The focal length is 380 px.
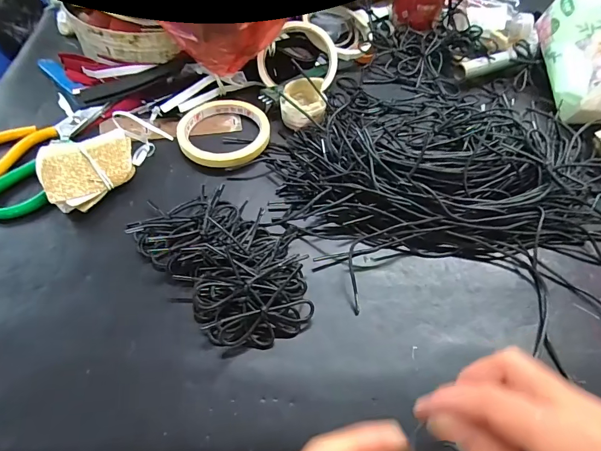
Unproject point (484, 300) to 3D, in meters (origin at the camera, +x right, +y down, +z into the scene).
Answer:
(0.154, 0.063, 0.317)

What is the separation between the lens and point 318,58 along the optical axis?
0.475 meters

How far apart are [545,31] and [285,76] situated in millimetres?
324

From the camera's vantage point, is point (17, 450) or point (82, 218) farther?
point (82, 218)

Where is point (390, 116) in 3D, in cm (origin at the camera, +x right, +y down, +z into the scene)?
(10.2, -12.4, 43.3)

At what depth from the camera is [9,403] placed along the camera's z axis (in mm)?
254

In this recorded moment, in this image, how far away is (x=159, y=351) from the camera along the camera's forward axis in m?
0.282

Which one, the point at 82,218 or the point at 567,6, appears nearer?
the point at 82,218

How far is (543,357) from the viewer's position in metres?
0.291

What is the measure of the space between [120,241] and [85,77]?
0.225 m

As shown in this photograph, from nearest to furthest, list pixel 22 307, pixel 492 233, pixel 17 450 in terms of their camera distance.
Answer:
pixel 17 450, pixel 22 307, pixel 492 233

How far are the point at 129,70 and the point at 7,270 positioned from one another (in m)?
0.242

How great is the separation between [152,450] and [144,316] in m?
0.094

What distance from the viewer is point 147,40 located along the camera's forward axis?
411 millimetres

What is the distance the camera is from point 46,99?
1.396 feet

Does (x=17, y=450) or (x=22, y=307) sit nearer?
(x=17, y=450)

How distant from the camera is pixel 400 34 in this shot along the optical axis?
49.7 centimetres

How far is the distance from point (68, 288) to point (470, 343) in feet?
1.059

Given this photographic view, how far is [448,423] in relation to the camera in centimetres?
19.1

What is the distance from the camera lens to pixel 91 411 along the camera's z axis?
0.843 feet

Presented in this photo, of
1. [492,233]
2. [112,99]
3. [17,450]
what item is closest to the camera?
[17,450]

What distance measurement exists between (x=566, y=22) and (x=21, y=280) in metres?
0.614

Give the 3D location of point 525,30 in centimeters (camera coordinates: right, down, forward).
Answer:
(28.5, -24.6, 47.9)
